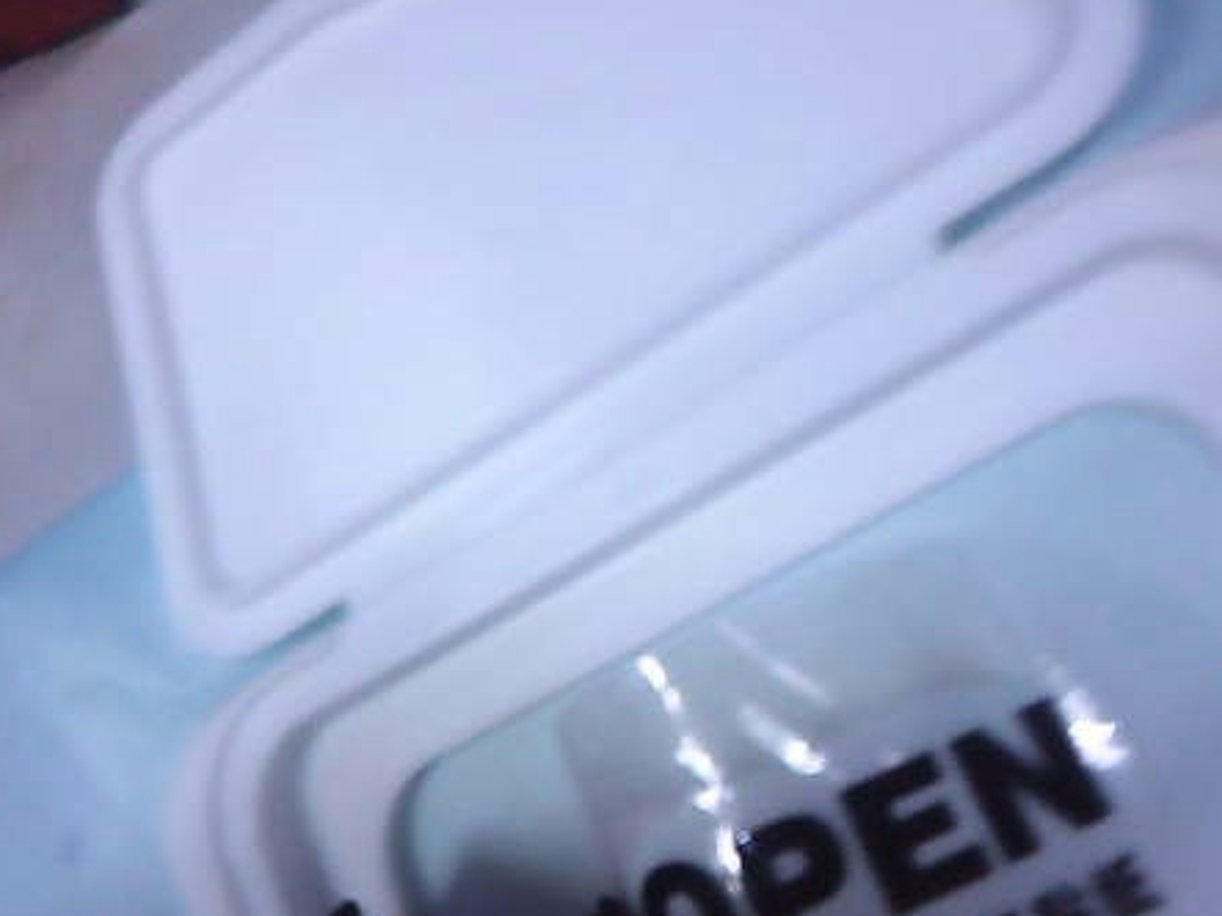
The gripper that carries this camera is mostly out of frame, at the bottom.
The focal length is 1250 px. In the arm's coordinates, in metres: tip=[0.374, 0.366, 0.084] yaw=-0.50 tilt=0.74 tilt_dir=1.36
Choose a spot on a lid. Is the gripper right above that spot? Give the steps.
Lid: pixel (726, 12)
Going straight down, the gripper lands at: (512, 870)
Error right in the image ≈ 0.017 m
Error up in the image ≈ 0.074 m
Image right, in the arm's axes = (cos(yaw), sin(yaw)) = (cos(-0.50), sin(-0.50)) = (0.878, -0.479)
Image up, in the arm's axes = (-sin(yaw), cos(yaw)) = (0.479, 0.878)
Move = error right · image right + error up · image up = 0.017 · (0.878, -0.479) + 0.074 · (0.479, 0.878) = (0.050, 0.057) m
Target = tip + move = (0.374, 0.366) + (0.050, 0.057) = (0.424, 0.423) m
Length of the move = √(0.050² + 0.057²) = 0.076 m
Lined up (within 0.02 m)? 0.076 ≥ 0.02, so no
